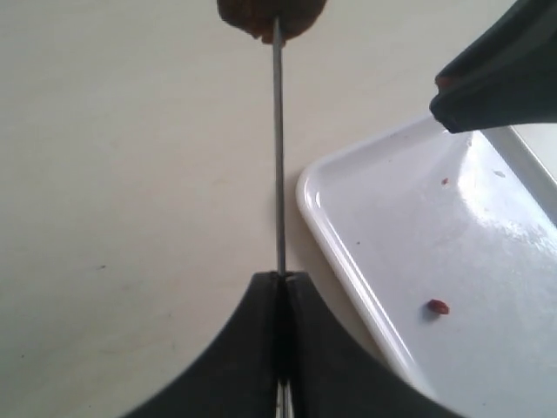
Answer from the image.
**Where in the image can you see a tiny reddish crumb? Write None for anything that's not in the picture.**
(437, 305)

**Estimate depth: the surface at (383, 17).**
39.1 cm

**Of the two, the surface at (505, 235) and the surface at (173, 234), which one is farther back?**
the surface at (505, 235)

